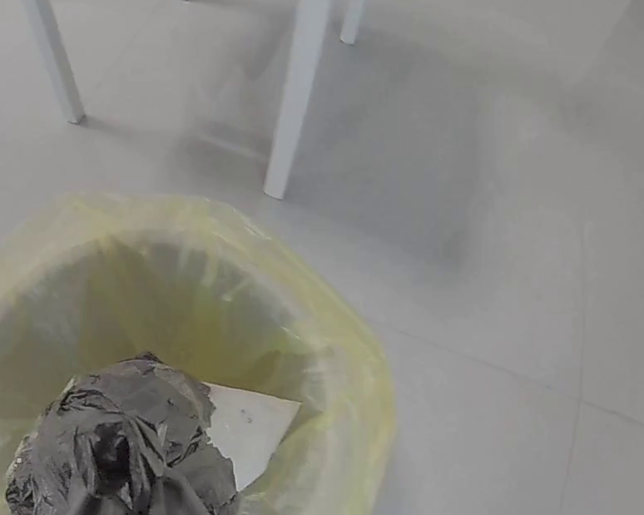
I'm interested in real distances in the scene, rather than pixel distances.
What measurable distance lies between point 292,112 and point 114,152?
0.28m

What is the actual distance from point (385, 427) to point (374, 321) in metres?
0.28

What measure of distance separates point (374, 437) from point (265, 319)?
92 millimetres

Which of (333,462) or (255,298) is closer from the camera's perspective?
(333,462)

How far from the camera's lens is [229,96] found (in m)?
0.65

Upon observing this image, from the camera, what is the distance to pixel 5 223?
468mm

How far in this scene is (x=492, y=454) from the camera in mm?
504

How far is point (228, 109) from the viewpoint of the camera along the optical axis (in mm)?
635

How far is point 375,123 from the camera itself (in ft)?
2.24

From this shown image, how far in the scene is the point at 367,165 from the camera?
0.64 meters

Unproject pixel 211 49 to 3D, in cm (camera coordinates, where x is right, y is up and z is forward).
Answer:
(-16.9, 36.2, 69.4)

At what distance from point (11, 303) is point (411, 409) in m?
0.43

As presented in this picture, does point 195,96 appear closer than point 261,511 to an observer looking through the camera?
No

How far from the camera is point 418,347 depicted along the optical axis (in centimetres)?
53.7

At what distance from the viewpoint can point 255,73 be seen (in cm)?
68.3

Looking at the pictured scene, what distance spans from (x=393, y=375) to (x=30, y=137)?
23.90 inches

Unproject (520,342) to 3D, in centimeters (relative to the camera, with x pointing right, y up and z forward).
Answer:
(26.0, -10.5, 57.4)

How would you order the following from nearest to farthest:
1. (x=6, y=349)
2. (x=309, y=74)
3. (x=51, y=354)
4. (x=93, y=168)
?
(x=6, y=349)
(x=51, y=354)
(x=309, y=74)
(x=93, y=168)

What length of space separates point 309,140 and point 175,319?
0.42 metres

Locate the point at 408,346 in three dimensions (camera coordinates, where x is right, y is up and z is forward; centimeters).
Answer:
(10.4, -10.3, 53.4)

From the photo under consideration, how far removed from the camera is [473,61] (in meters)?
0.82

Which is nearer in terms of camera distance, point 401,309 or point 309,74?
point 309,74

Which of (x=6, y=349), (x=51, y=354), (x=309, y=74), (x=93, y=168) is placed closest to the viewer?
(x=6, y=349)
